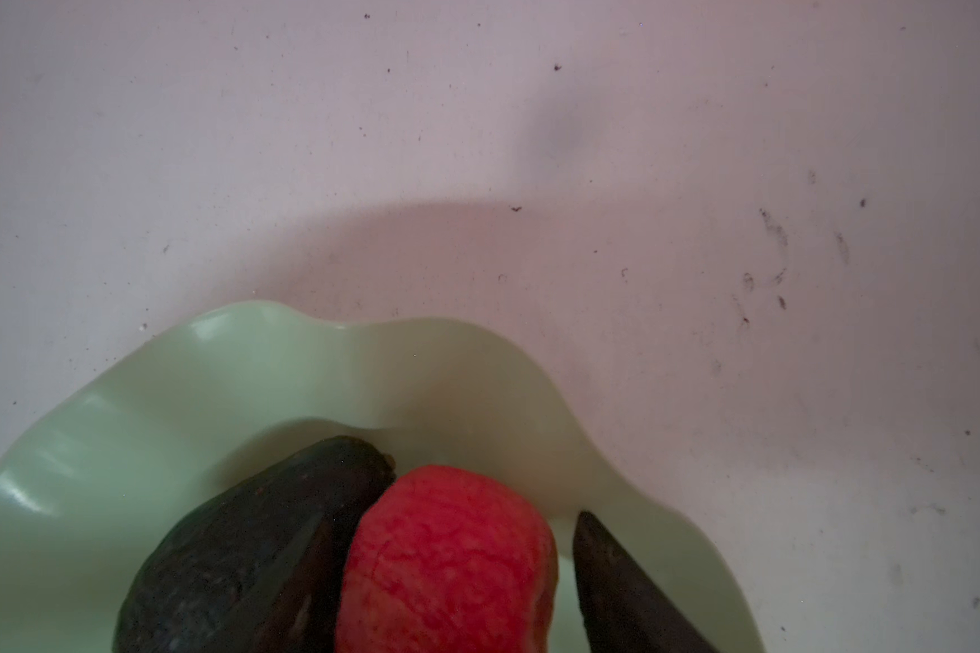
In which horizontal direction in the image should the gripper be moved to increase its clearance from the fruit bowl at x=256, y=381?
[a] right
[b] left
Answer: a
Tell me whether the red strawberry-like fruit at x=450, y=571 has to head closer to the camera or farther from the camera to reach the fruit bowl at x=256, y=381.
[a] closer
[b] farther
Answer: b
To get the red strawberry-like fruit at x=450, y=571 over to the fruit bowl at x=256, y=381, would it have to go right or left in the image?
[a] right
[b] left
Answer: b
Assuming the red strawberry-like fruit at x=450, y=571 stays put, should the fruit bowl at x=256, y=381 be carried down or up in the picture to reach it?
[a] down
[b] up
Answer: a
